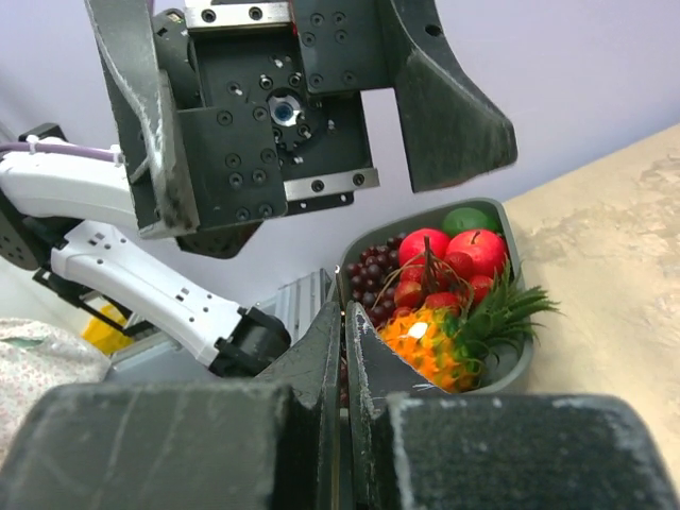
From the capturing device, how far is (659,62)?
0.623 m

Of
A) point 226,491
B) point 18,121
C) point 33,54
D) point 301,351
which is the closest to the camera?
point 226,491

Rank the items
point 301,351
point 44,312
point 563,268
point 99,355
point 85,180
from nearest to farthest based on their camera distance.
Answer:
point 301,351 → point 85,180 → point 563,268 → point 99,355 → point 44,312

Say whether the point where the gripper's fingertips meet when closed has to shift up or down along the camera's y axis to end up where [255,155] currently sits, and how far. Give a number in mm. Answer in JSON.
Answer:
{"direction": "up", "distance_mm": 63}

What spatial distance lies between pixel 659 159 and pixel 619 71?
0.149 m

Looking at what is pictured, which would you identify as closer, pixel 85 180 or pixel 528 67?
pixel 85 180

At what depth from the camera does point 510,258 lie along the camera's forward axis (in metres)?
0.485

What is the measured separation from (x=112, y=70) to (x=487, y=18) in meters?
0.588

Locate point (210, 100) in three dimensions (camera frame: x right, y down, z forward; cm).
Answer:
(-6.0, -7.1, 18.3)

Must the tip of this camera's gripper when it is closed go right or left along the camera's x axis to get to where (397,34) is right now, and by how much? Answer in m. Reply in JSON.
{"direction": "right", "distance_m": 0.021}

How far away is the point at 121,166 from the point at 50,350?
0.581m

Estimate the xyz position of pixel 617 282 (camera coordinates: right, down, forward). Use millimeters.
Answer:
(304, 23, 467)

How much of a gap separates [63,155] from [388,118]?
0.439 meters

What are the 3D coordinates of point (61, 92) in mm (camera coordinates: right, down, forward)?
(-412, -242, 592)

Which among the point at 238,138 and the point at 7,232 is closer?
the point at 238,138

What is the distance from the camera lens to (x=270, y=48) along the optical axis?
0.622ft

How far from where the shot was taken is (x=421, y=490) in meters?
0.029

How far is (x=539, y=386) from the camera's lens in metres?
0.415

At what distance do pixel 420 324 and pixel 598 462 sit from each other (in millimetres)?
386

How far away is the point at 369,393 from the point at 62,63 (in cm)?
70.6

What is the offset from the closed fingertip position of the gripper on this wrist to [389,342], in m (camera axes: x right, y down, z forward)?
(0.042, 0.062, 0.265)

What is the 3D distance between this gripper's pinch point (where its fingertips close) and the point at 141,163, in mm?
95

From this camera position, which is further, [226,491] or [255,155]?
[255,155]

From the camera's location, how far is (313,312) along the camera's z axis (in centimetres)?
69.1

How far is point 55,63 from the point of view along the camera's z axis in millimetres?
572

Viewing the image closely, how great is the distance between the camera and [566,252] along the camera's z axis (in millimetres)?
540

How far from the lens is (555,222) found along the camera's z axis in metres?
0.595
